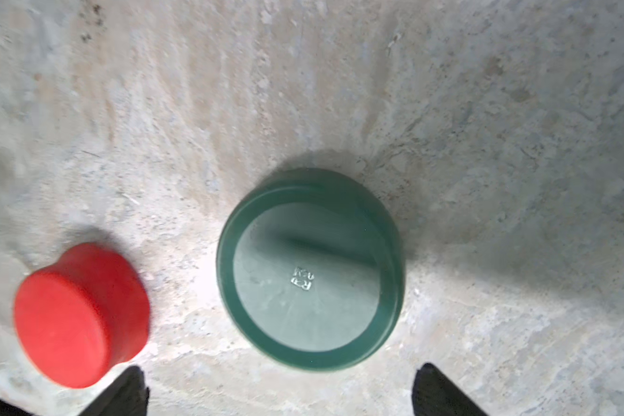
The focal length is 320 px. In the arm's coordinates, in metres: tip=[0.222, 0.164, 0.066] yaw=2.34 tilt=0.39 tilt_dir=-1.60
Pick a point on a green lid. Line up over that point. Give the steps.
Green lid: at (309, 248)
Spot straight below the gripper: (299, 317)
Offset right in the image ~ 0.004 m
Offset up in the image ~ 0.028 m
Image right, in the arm's axes = (cos(yaw), sin(yaw)) = (cos(2.34), sin(2.34)) = (-0.696, 0.718)
Image up, in the arm's axes = (-sin(yaw), cos(yaw)) = (-0.718, -0.696)
Move = offset right * image right + offset up * image up = 0.004 * (-0.696, 0.718) + 0.028 * (-0.718, -0.696) = (-0.023, -0.017) m
New position = tip + move = (0.222, 0.164) + (-0.023, -0.017) = (0.199, 0.147) m
Distance to move = sqrt((-0.023)**2 + (-0.017)**2) = 0.029 m
Lined up before the move (within 0.02 m)? 0.029 >= 0.02, so no
